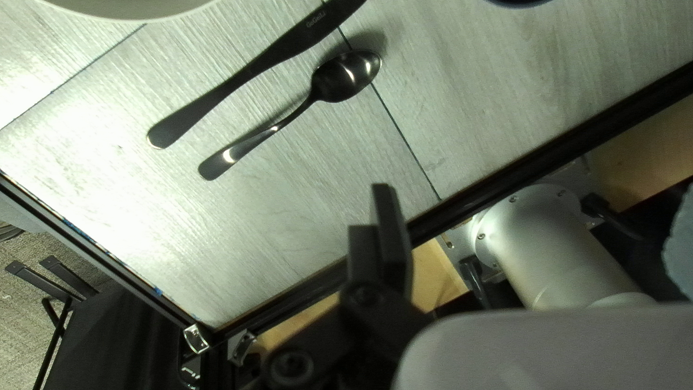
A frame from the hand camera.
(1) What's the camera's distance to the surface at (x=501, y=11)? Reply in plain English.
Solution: The surface at (x=501, y=11) sits 41.3 centimeters from the camera.
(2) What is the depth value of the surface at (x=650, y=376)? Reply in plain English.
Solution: The photo places the surface at (x=650, y=376) at a depth of 7.2 centimeters.
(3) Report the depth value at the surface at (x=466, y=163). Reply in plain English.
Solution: The surface at (x=466, y=163) sits 50.1 centimeters from the camera.
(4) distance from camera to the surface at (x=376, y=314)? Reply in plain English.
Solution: The camera is separated from the surface at (x=376, y=314) by 10.2 centimeters.
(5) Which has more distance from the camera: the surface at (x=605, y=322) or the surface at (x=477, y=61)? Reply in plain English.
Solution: As for the surface at (x=477, y=61) and the surface at (x=605, y=322), the farther away is the surface at (x=477, y=61).
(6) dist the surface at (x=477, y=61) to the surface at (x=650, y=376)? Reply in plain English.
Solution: Going straight from the surface at (x=477, y=61) to the surface at (x=650, y=376) covers 39.8 centimeters.
